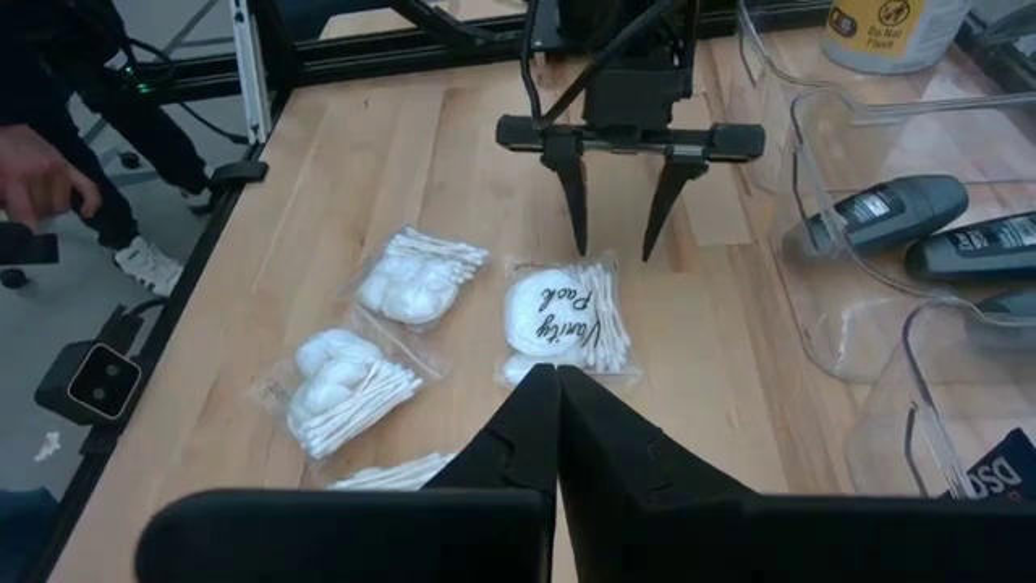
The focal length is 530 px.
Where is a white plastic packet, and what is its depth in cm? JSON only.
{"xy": [562, 314], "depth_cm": 35.1}
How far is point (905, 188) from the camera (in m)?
0.35
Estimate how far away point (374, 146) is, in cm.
54.4
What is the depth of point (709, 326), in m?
0.36
